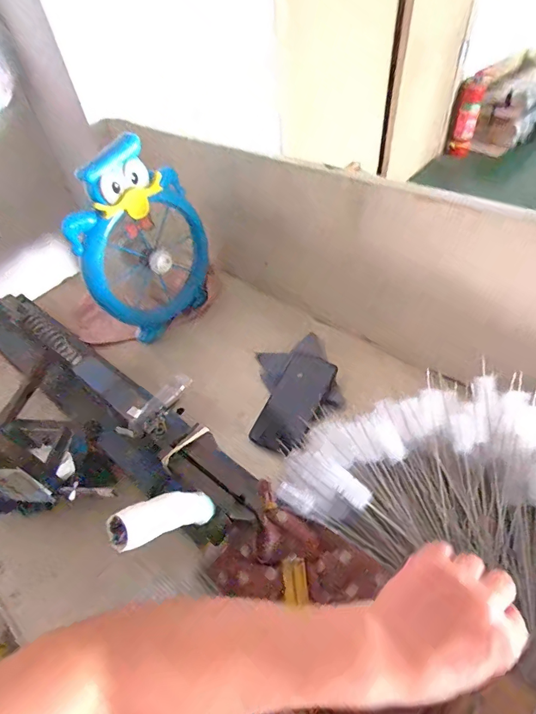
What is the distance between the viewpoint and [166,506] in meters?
0.292

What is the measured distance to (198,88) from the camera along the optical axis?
119.7cm

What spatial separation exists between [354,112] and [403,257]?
1498 mm

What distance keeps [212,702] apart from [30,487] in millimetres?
317

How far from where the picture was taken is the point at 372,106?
75.54 inches

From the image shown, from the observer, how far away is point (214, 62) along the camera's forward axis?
47.69 inches

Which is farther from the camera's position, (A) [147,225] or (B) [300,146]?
(B) [300,146]

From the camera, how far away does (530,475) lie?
389 millimetres

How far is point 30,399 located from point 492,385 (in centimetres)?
61.0

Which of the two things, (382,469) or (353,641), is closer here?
(353,641)

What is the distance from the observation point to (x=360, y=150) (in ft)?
6.436

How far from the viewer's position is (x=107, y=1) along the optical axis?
0.819 meters

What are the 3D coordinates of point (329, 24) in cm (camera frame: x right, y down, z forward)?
(22.6, -121.4, 144.4)

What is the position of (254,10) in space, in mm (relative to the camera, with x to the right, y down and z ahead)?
(-44, -1091, 1245)

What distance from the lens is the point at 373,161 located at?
85.21 inches

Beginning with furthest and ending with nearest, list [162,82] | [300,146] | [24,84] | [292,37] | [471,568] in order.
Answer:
[300,146] > [292,37] > [162,82] > [24,84] > [471,568]

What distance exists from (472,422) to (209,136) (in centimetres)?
128.3

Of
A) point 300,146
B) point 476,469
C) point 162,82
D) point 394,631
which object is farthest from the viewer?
point 300,146

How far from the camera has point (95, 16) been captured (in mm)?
789

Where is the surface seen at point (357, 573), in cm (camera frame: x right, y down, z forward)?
(9.1, 21.9, 40.0)

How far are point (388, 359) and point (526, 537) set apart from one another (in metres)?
0.348

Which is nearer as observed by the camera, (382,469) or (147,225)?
(382,469)

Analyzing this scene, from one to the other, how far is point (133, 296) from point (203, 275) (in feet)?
0.478
